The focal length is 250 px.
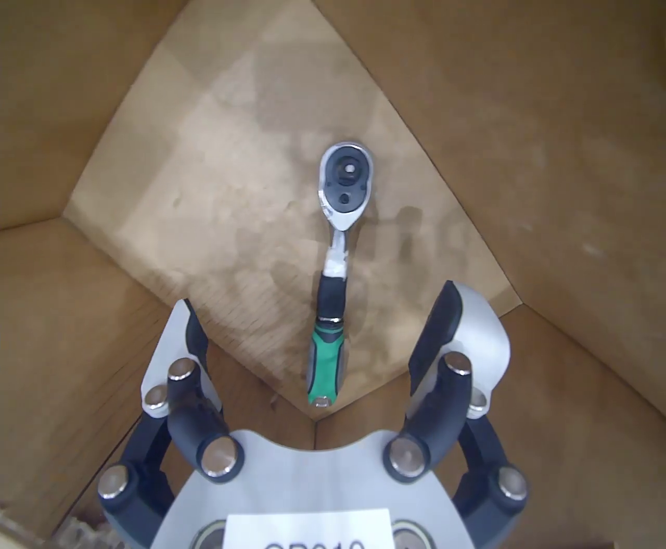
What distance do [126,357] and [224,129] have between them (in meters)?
0.164

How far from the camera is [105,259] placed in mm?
192

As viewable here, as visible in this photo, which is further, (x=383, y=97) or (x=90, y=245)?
(x=90, y=245)

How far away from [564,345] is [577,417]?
44mm

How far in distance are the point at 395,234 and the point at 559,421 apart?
0.138 meters

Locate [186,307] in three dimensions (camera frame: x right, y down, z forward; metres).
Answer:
(-0.059, 0.015, 0.103)

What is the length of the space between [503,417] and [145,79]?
298 mm

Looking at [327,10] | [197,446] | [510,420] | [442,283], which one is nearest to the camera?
[197,446]

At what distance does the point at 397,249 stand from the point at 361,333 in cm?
7.7

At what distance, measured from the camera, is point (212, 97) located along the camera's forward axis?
0.475 feet

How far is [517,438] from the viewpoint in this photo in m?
0.134

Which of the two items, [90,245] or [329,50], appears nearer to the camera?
[329,50]

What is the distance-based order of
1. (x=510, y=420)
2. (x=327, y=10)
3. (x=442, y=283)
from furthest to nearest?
(x=442, y=283) → (x=510, y=420) → (x=327, y=10)

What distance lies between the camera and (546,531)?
0.324ft

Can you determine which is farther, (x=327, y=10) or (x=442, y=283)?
(x=442, y=283)

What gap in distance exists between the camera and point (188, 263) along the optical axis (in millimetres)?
193

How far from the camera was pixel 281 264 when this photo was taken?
189 mm

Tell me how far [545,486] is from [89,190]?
0.328m

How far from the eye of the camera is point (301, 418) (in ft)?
0.813

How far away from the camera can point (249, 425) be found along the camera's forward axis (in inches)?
7.92

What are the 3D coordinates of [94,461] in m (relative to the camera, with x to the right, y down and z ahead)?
(-0.123, 0.099, 0.121)

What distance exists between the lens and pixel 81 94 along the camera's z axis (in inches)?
4.58

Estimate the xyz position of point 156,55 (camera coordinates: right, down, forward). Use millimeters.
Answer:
(-102, -129, 136)
